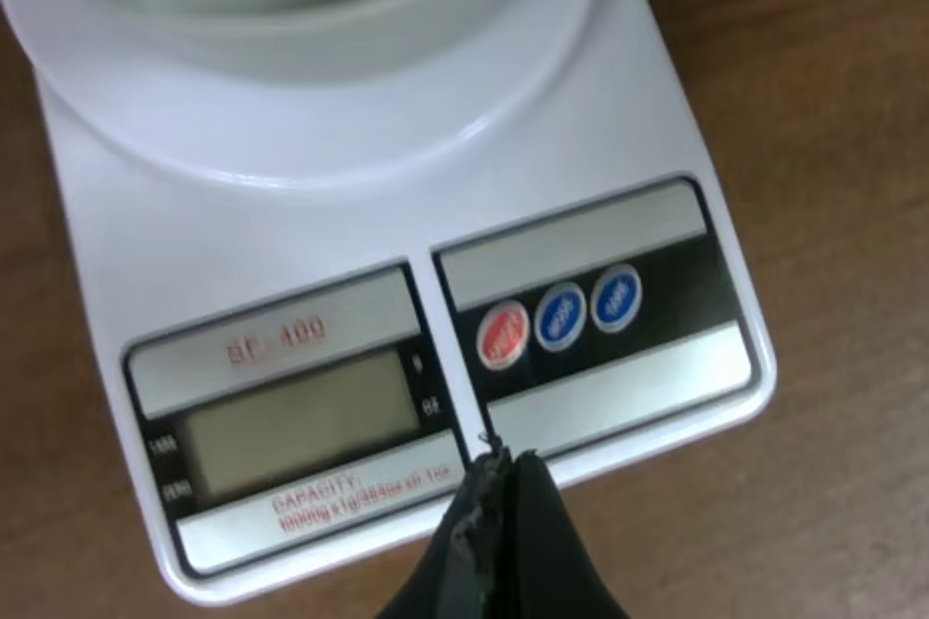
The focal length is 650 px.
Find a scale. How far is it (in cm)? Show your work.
Pixel: (411, 259)
Opposite edges: (83, 289), (687, 108)
Size in pixels = √((687 - 83)² + (289 - 108)²) = 631 px
Physical size ≈ 15.1 cm
Depth = focal length · physical size / size in pixels = 650 · 15.1 / 631 = 15.6 cm
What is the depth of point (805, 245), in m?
0.183
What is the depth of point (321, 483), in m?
0.148
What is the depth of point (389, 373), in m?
0.152
